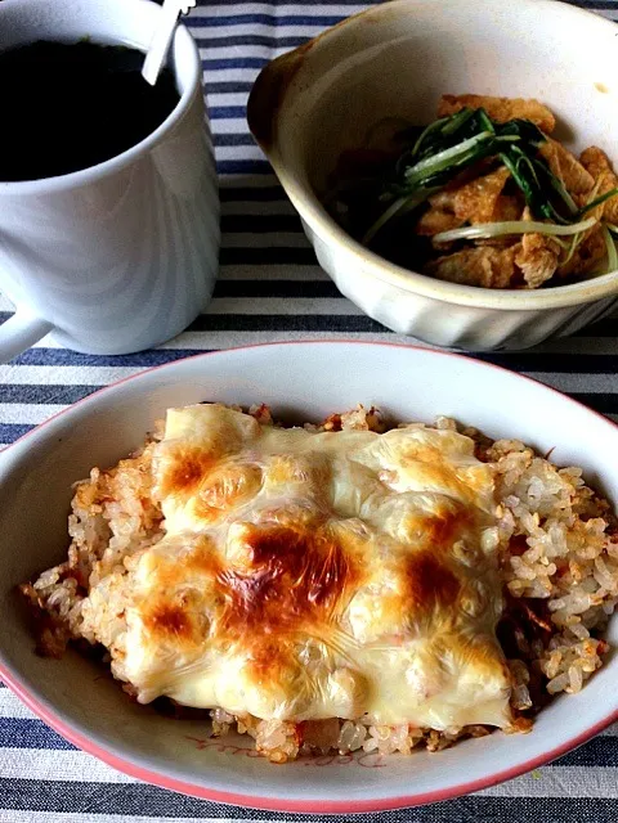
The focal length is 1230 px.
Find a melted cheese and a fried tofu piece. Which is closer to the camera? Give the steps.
Melted cheese: at (321, 575), depth ≈ 30.5 cm
Fried tofu piece: at (500, 108), depth ≈ 39.3 cm
Depths: 30.5 < 39.3
Closer: melted cheese
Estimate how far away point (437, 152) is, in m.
0.381
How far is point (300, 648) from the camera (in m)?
0.302
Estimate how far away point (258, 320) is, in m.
0.395
